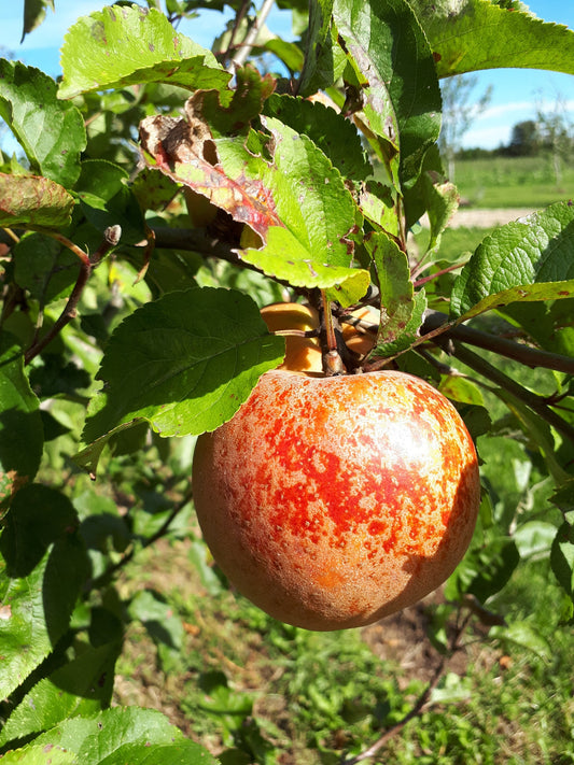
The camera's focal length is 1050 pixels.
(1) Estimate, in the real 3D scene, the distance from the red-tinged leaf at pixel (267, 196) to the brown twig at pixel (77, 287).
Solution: about 0.073 m
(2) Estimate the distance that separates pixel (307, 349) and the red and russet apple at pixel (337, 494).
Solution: about 0.061 m
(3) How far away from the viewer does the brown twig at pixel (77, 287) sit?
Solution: about 0.318 m
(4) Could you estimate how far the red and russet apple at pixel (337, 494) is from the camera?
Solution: about 0.281 m
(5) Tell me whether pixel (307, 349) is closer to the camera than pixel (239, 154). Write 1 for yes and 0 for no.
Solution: 0
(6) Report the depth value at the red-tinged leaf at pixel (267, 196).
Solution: about 0.279 m
